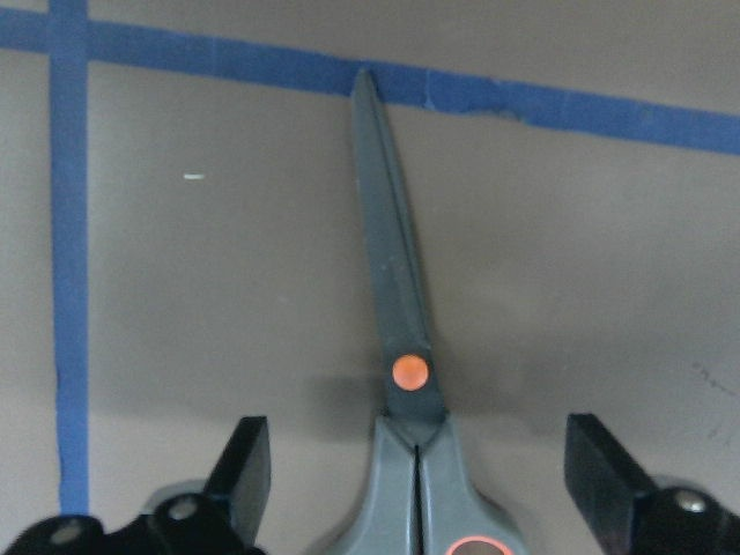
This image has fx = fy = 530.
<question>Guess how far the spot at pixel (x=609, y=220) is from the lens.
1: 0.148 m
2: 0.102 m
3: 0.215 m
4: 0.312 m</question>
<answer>1</answer>
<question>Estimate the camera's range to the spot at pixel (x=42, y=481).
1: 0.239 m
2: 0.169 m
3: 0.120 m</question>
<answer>2</answer>
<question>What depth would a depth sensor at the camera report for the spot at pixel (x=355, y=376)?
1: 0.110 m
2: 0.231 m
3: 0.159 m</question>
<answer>3</answer>
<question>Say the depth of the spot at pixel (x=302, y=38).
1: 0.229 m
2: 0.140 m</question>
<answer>2</answer>
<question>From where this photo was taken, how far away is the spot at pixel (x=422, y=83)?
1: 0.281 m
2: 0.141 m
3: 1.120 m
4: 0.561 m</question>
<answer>2</answer>
